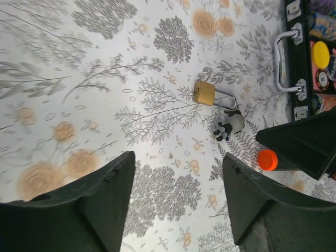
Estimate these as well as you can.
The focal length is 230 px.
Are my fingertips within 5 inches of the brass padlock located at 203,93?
no
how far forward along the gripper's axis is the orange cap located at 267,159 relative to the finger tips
4.1 inches more.
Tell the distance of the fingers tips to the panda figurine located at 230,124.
roughly 7.5 inches
